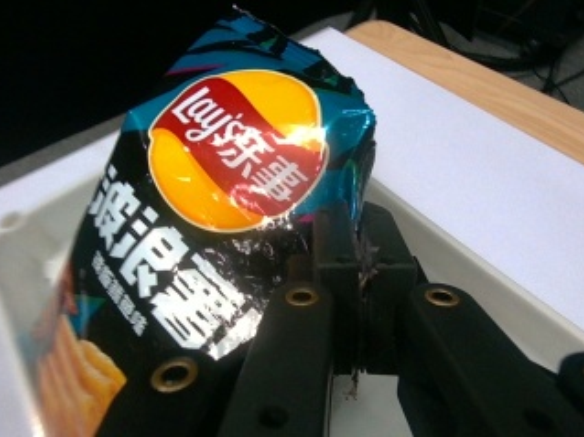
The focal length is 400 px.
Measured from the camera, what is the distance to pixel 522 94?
35.5 centimetres

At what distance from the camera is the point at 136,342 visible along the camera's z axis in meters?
0.114

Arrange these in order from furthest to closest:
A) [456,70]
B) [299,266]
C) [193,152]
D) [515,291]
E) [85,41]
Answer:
[85,41] → [456,70] → [515,291] → [193,152] → [299,266]

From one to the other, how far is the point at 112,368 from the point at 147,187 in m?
0.055

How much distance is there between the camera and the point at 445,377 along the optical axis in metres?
0.057

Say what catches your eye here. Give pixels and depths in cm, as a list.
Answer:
- bag (215, 236): 11.5 cm

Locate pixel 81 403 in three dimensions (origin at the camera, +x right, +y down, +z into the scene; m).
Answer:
(-0.063, 0.056, 0.122)

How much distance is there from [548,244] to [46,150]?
1240 mm

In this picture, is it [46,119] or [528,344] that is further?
[46,119]

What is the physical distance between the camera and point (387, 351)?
3.23 inches

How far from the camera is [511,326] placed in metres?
0.197

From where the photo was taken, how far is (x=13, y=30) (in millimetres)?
915

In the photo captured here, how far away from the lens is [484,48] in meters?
1.346

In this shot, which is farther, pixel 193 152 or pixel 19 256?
pixel 19 256

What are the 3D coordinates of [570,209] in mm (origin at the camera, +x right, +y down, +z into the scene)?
(182, -6, 251)

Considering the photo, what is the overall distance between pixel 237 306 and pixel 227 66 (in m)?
0.085

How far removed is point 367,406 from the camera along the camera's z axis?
19.6 cm

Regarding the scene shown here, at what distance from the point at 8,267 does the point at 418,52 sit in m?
0.404
